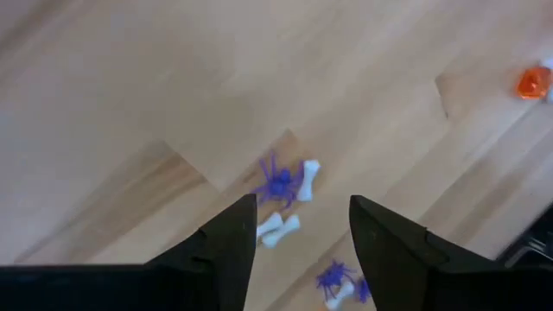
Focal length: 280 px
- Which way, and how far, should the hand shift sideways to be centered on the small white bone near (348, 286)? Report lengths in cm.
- right: 4.2 centimetres
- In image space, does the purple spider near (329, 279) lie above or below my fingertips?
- below
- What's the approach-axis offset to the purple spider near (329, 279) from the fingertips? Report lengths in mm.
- 62 millimetres
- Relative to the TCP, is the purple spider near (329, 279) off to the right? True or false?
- true
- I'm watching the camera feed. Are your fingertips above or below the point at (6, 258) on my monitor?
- above
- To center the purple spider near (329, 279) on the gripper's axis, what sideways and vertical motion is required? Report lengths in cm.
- right: 2.6 centimetres, down: 9.4 centimetres
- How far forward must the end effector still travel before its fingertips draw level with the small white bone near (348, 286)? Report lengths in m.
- 0.068 metres
